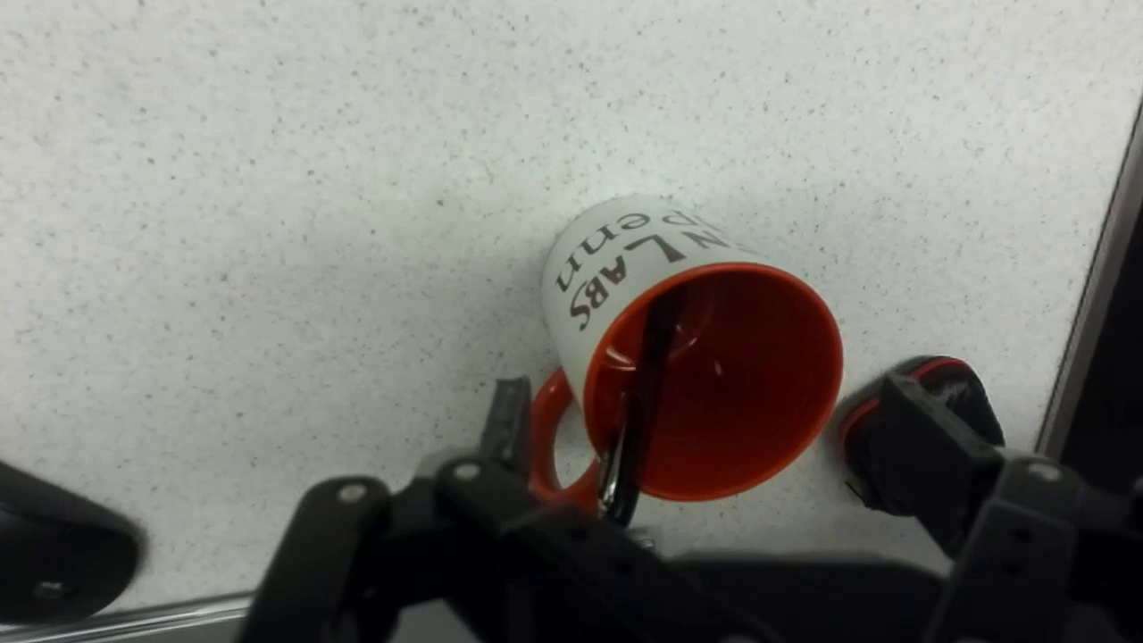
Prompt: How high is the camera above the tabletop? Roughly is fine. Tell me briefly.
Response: It's 27 centimeters up.

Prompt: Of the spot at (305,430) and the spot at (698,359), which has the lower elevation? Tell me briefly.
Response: The spot at (305,430) is lower.

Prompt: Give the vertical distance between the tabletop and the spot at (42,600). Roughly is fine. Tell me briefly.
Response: Its height is 2 centimeters.

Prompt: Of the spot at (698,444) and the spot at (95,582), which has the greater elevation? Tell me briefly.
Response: It's the spot at (698,444).

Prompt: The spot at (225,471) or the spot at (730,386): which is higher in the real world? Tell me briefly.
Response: The spot at (730,386) is higher.

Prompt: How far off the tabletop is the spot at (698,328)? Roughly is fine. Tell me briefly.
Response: It's 2 centimeters up.

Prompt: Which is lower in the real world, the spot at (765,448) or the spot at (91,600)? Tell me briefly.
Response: It's the spot at (91,600).

